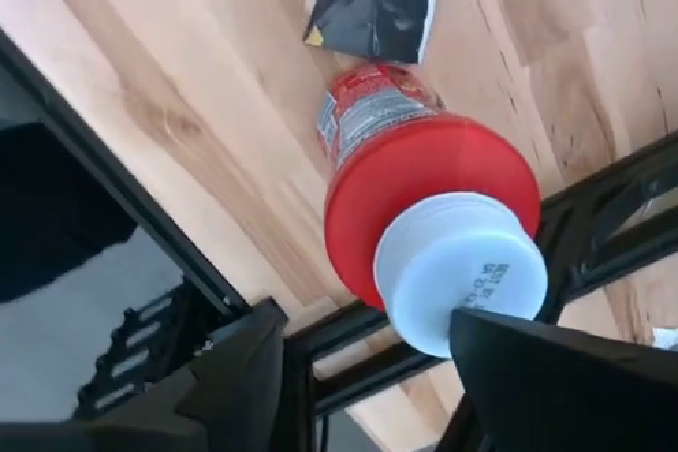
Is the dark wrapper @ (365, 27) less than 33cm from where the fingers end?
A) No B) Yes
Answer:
B
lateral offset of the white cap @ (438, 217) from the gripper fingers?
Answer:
1.6cm right
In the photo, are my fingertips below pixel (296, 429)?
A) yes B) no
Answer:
B
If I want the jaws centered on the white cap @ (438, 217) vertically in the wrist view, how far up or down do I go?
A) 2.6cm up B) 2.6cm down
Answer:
A
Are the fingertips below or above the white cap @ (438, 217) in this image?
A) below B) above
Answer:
A
